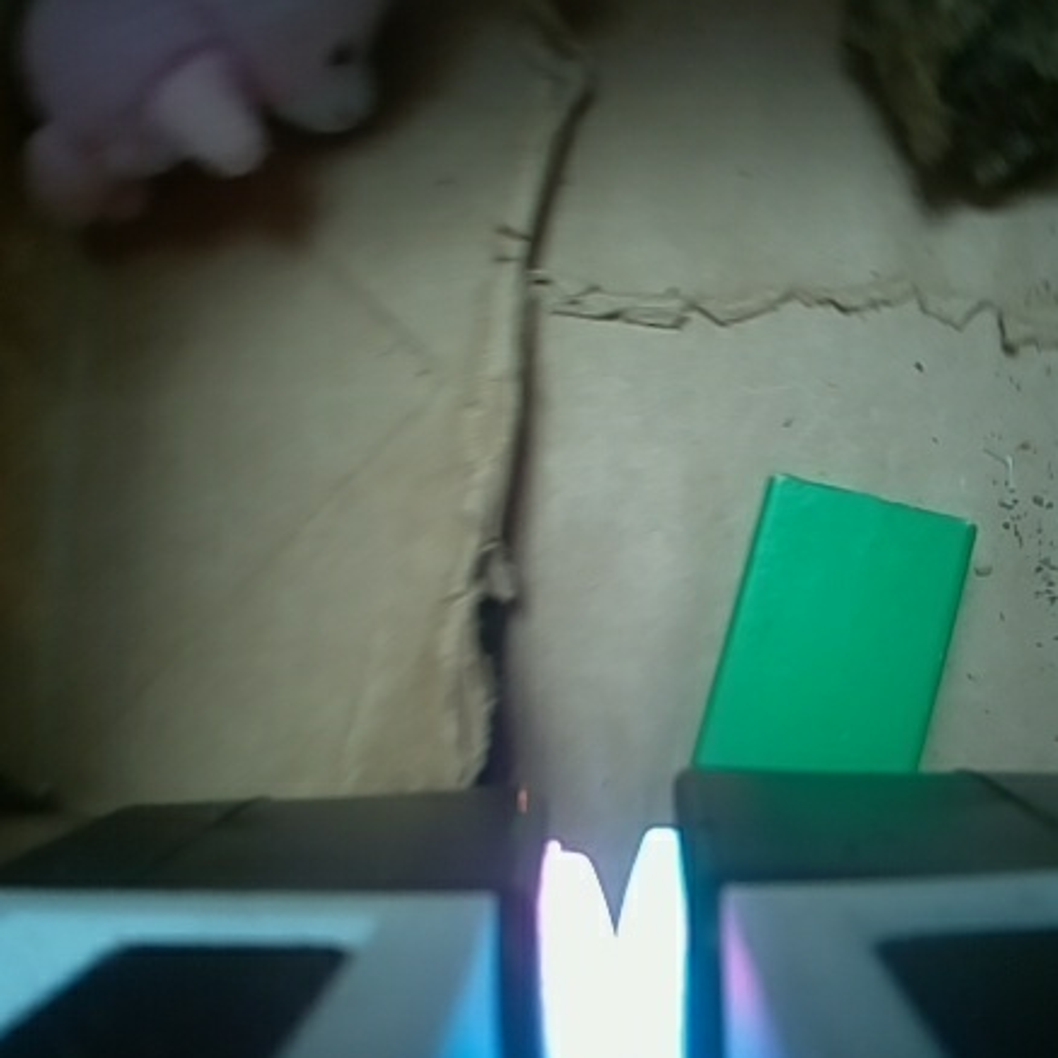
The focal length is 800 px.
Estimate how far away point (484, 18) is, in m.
0.143
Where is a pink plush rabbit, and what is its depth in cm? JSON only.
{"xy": [153, 68], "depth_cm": 11.6}
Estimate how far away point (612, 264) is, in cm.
13.1
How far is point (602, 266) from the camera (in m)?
0.131
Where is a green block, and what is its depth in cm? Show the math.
Pixel: (851, 585)
Endpoints: (732, 617), (940, 671)
Size in pixels = sqrt((940 - 732)**2 + (671 - 617)**2) = 215 px
Real size ~ 2.8 cm
Depth = focal length * real size / size in pixels = 800 * 2.8 / 215 = 10.4 cm
